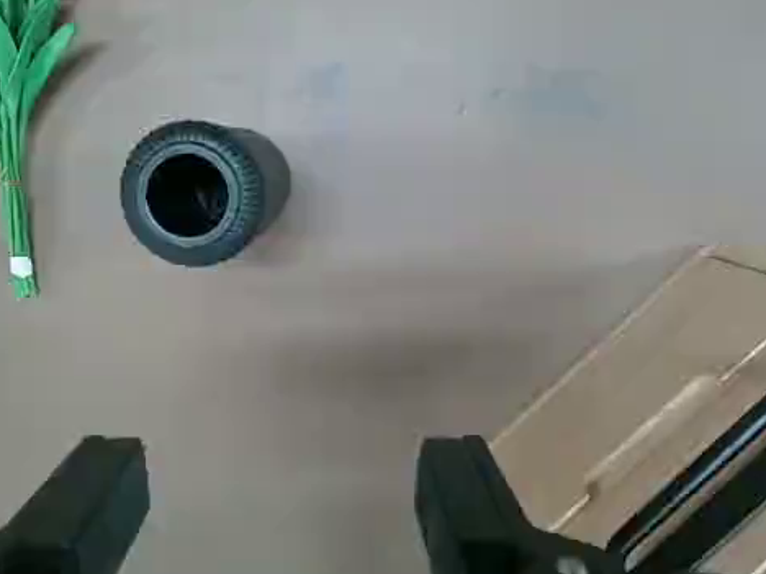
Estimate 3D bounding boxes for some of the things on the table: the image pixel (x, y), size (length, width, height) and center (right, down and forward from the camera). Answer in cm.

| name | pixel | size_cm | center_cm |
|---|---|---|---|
| black vase | [195, 193] | [9.1, 8.7, 20.0] | [-12.0, -7.8, 47.9] |

